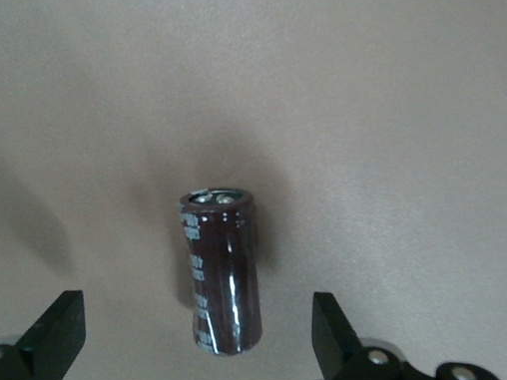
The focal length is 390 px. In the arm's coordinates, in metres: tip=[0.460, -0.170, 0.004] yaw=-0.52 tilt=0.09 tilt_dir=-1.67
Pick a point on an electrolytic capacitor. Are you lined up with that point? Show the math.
Electrolytic capacitor: pixel (220, 267)
Where the gripper would land: (198, 313)
Gap right in the picture ≈ 0.010 m
Gap up in the picture ≈ 0.027 m
Picture right, in the arm's axes = (cos(yaw), sin(yaw)) = (cos(-0.52), sin(-0.52)) = (0.868, -0.497)
Picture up, in the arm's axes = (-sin(yaw), cos(yaw)) = (0.497, 0.868)
Move = gap right * picture right + gap up * picture up = 0.010 * (0.868, -0.497) + 0.027 * (0.497, 0.868) = (0.022, 0.018) m
Target = tip + move = (0.460, -0.170) + (0.022, 0.018) = (0.482, -0.152) m
Distance to move = sqrt(0.022^2 + 0.018^2) = 0.028 m
Lined up (within 0.02 m)? 0.028 >= 0.02, so no
